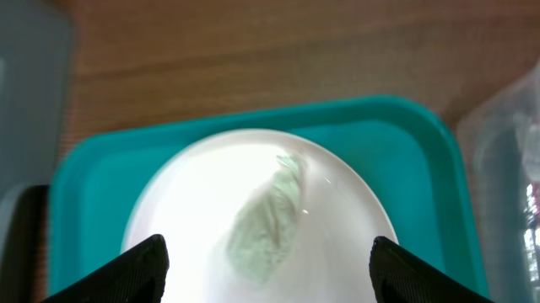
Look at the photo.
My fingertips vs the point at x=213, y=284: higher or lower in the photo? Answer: higher
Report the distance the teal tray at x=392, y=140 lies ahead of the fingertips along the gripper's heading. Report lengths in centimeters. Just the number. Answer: 10.6
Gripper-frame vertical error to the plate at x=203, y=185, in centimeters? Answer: down by 3.7
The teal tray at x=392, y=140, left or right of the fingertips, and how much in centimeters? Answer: right by 8.7
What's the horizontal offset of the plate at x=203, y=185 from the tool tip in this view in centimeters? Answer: left by 4.8
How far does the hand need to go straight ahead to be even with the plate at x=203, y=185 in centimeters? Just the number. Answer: 10.2
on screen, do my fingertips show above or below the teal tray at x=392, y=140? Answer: below
